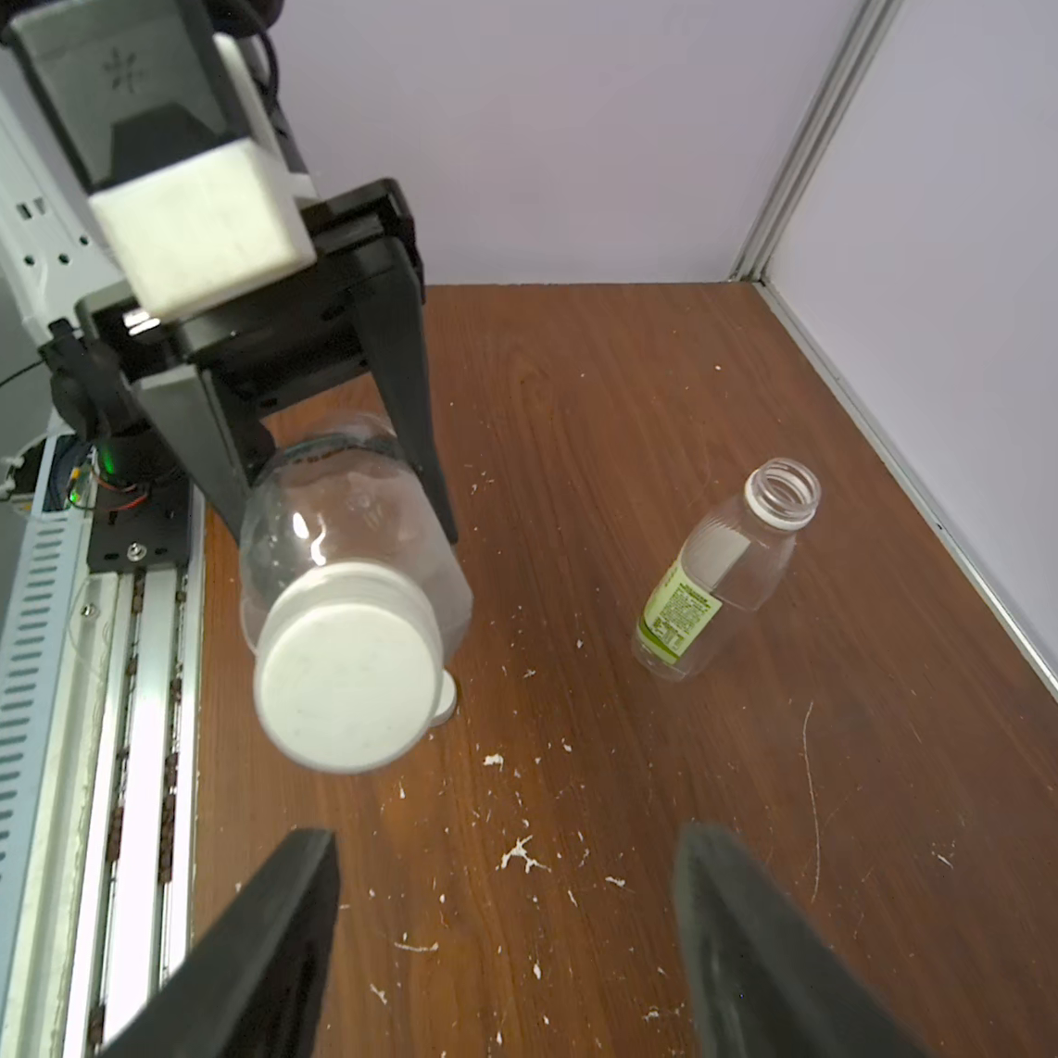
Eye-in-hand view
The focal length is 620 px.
1. With focus locked on the white cap seen at (x=348, y=673), does the bottle seen at (x=724, y=573) sit in front of the focus or behind the focus? Return JSON.
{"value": "behind the focus"}
2. After turning the image a quarter turn counterclockwise, would the white cap seen at (x=348, y=673) sit above or below the bottle seen at (x=724, y=573)? Return JSON.
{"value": "below"}
3. Sliding the white cap seen at (x=348, y=673) toward the bottle seen at (x=724, y=573)? Push it right or left, as the camera sees it? Return JSON.
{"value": "right"}
4. Applying a synthetic depth-of-field filter focused right near the lens, which would lose less detail, the bottle seen at (x=724, y=573) or the white cap seen at (x=348, y=673)? Return JSON.
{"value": "the white cap"}
